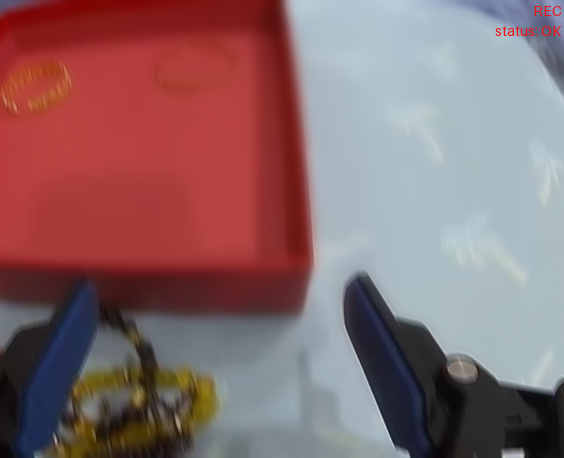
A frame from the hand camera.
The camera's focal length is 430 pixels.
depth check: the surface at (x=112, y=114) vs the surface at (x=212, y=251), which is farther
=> The surface at (x=112, y=114) sits farther back.
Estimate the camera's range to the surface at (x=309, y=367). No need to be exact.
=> About 19 cm from the camera.
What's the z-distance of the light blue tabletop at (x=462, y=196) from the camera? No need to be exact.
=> I'd say 24 cm.
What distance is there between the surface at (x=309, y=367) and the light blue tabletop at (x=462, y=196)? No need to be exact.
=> Approximately 13 cm.
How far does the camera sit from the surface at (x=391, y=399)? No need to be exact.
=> Its depth is about 9 cm.
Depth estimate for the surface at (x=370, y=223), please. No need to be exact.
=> Roughly 23 cm from the viewpoint.
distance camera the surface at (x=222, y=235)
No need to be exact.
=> Somewhere near 22 cm.
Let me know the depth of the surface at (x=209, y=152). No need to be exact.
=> 25 cm.
